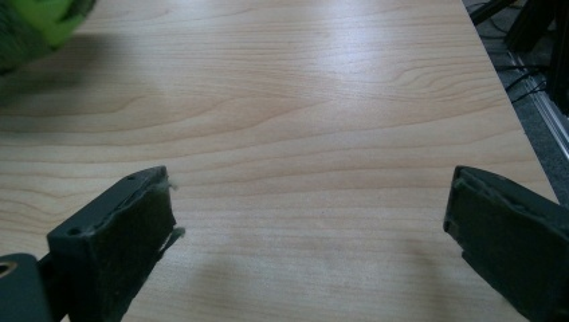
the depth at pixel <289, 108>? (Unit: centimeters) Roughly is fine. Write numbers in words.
sixteen centimetres
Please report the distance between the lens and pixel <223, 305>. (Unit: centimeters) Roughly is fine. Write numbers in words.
ten centimetres
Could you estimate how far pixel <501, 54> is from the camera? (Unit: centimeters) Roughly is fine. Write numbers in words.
one hundred twenty-one centimetres
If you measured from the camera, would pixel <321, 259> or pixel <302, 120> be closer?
pixel <321, 259>
